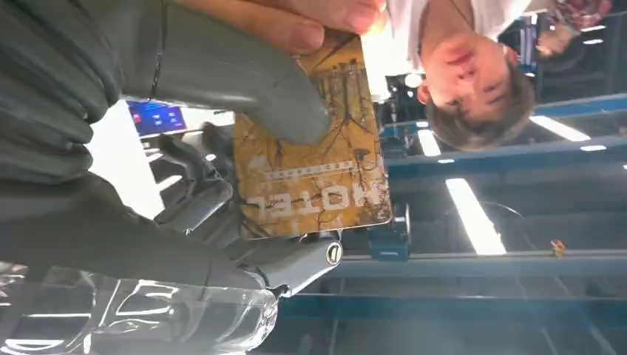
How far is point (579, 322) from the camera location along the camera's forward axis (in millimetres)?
1796

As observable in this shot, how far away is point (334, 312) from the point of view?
7.185 feet

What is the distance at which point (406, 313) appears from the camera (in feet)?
6.702

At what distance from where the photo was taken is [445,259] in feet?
7.384

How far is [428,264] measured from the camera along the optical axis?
7.455 feet

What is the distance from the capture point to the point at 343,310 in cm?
217.1

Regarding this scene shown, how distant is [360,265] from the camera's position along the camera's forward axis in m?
2.450

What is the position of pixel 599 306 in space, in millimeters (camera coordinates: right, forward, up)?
(1595, 1773, -709)

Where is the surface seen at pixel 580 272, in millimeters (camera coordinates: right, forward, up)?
(1678, 1996, -585)

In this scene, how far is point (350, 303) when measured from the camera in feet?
7.054

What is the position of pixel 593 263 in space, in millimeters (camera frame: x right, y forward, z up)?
(1723, 1953, -517)

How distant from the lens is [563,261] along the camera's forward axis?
6.595 feet
